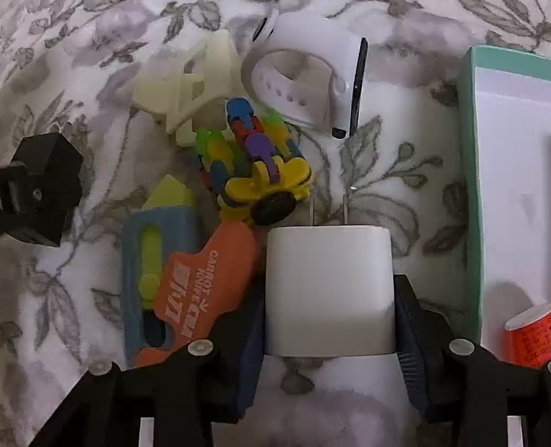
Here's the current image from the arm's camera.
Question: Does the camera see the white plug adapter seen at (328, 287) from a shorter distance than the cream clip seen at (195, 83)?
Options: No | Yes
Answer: Yes

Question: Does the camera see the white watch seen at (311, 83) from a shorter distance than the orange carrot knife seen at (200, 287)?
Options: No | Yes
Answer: No

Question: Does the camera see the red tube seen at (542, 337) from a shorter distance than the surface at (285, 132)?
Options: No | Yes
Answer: Yes

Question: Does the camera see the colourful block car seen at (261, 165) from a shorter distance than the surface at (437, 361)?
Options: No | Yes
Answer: No

